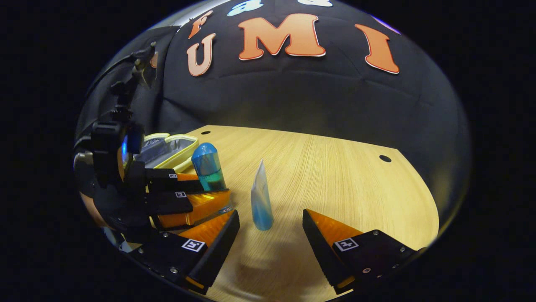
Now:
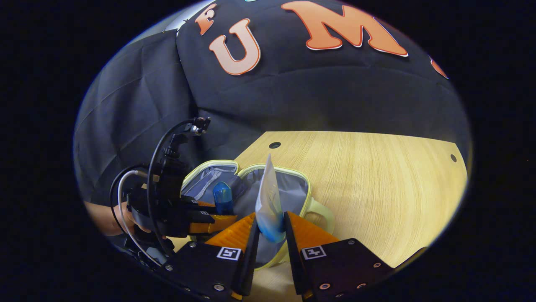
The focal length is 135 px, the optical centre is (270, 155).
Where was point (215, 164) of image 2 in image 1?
[156, 137]
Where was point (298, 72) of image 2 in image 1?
[230, 78]
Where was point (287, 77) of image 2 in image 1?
[223, 81]
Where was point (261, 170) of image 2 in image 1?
[182, 141]
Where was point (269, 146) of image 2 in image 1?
[202, 132]
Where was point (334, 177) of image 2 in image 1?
[227, 152]
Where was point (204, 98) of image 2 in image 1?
[170, 91]
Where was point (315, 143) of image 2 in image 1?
[233, 133]
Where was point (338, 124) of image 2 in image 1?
[255, 120]
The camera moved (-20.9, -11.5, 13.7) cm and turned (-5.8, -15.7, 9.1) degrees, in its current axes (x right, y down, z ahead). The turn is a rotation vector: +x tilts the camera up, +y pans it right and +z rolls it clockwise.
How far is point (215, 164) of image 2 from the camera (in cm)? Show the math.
Same point in image 1: (156, 137)
Lens distortion: too large to triangulate
Depth ≈ 46.2 cm
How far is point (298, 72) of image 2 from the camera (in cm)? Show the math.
Same point in image 1: (230, 78)
Lens distortion: too large to triangulate
Depth ≈ 37.5 cm
